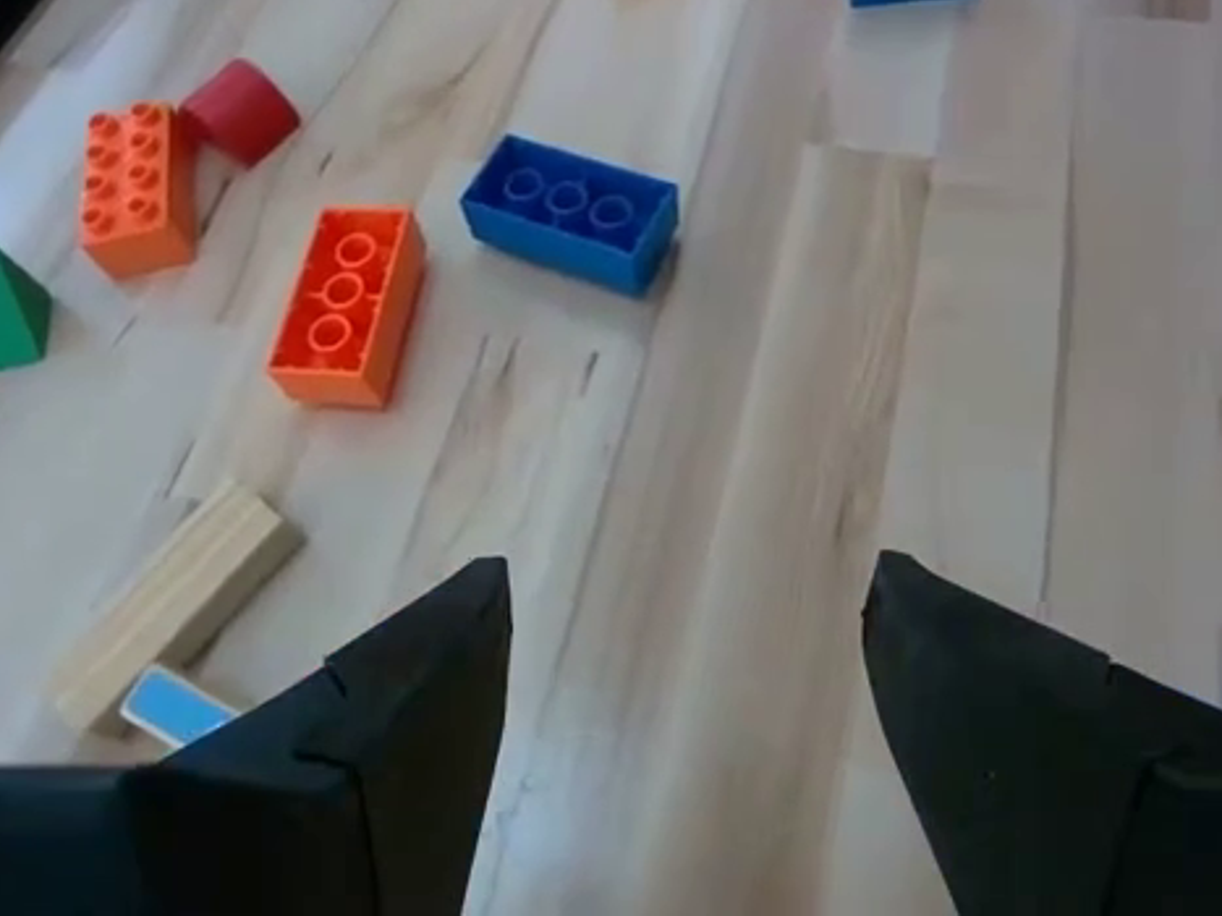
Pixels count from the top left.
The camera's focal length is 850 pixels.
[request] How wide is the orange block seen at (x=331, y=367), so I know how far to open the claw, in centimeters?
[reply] 3.7 cm.
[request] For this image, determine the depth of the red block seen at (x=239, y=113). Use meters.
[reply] 0.317 m.
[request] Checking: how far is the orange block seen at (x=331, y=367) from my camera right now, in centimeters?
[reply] 26.1 cm.
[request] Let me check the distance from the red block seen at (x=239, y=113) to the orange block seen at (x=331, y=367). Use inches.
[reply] 5.0 in.
